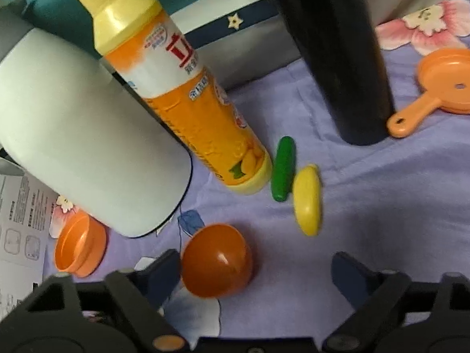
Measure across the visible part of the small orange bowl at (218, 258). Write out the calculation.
Actual size ≈ 6.2 cm
Opposite edges: (215, 224), (217, 297)
Size in pixels = √((217 − 215)² + (297 − 224)²) = 73 px
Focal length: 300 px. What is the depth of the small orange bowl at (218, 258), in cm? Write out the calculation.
Distance = focal length × actual size / size in pixels = 300 × 6.2 / 73 = 25.5 cm
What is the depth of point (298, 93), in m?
0.344
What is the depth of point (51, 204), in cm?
48.7
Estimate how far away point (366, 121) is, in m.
0.241
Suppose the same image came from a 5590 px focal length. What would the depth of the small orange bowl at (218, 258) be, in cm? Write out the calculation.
Distance = focal length × actual size / size in pixels = 5590 × 6.2 / 73 = 474.8 cm
